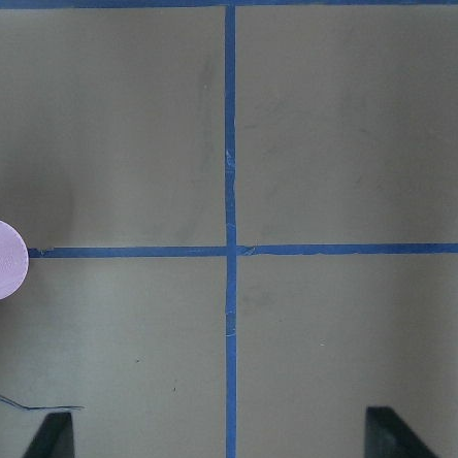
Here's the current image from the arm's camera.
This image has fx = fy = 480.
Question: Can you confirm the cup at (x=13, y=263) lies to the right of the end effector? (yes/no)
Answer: No.

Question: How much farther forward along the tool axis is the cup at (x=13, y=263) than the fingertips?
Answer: About 271 mm along the axis.

